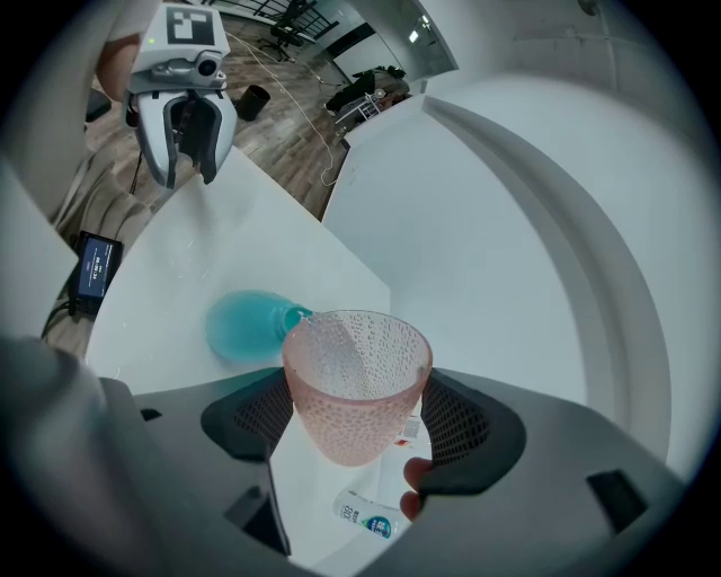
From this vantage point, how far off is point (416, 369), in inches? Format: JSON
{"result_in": 3.5}
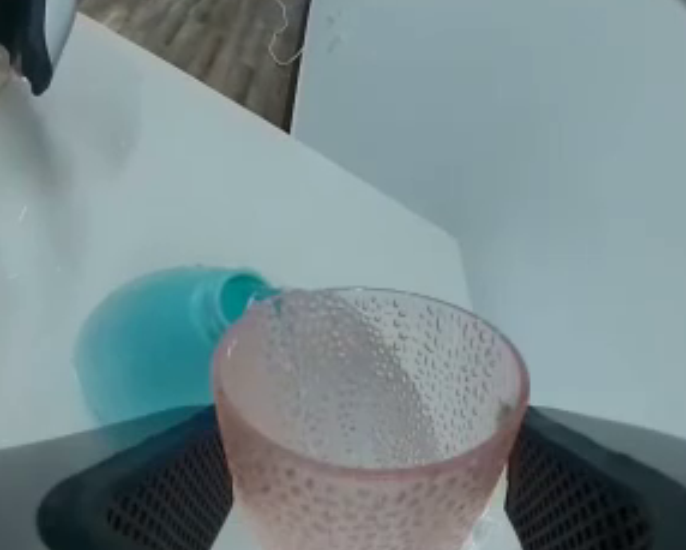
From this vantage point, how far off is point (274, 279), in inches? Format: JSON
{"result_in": 12.2}
